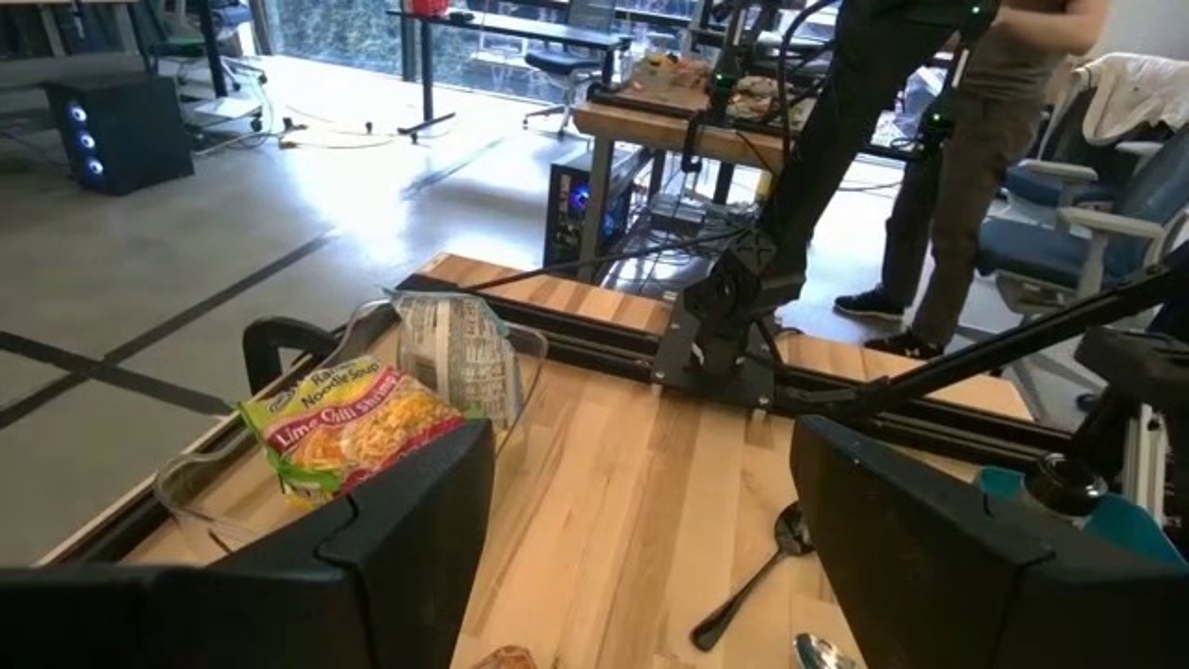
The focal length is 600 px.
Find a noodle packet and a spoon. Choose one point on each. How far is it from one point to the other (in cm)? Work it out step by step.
Noodle packet: pixel (357, 417), depth: about 41.5 cm
Spoon: pixel (790, 530), depth: about 48.4 cm
Difference in the image plane: about 33.7 cm
Depth difference = 48.4 - 41.5 = 6.9 cm
Straight-line distance = sqrt(difference in the image plane^2 + depth difference^2) = sqrt(33.7^2 + 6.9^2) = 34.4 cm
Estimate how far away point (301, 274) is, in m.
2.52
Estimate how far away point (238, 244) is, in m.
2.69
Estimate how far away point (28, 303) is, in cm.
213.6
